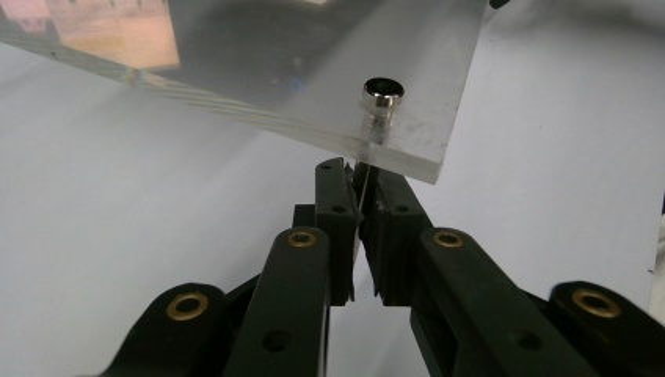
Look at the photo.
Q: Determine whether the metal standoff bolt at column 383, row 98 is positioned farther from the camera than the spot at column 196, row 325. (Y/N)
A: Y
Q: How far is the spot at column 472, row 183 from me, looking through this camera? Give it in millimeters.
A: around 169 millimeters
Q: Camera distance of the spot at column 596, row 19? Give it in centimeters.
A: around 27.6 centimeters
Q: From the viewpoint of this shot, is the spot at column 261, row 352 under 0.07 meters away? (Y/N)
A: Y
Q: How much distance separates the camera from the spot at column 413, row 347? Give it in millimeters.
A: around 125 millimeters
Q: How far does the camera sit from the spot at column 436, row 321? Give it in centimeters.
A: around 7.2 centimeters
